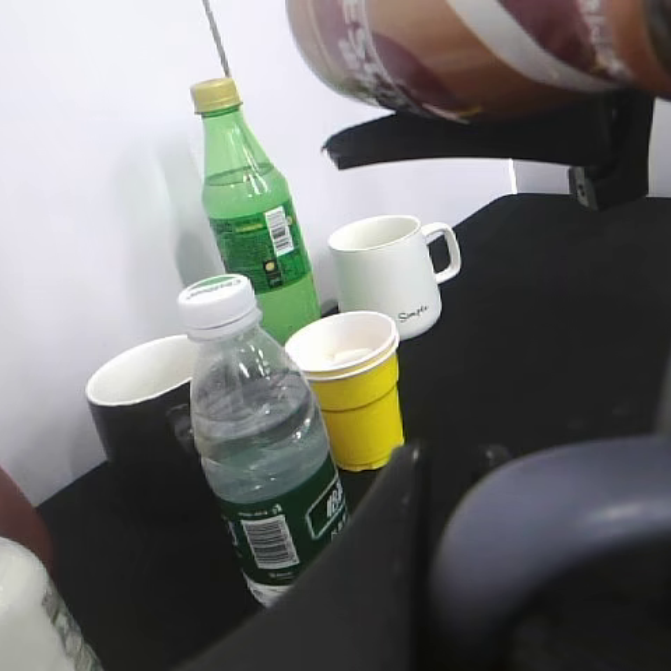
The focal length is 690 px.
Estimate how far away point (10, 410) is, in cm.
46.1
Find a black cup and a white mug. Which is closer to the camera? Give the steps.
Black cup: at (171, 492), depth ≈ 41.7 cm
White mug: at (382, 257), depth ≈ 57.8 cm
Compare the depths: 41.7 < 57.8
Closer: black cup
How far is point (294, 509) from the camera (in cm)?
31.9
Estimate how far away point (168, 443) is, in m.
0.406
